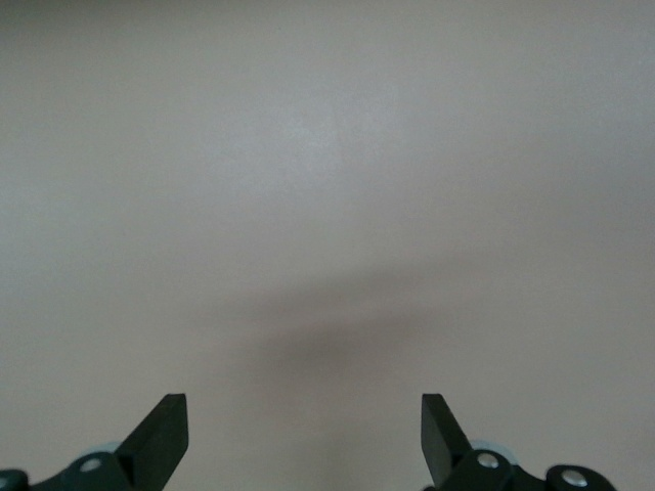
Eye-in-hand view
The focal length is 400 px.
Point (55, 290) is 0.0 cm above the table.
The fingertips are 39.0 cm off the table.
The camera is 54.4 cm above the table.
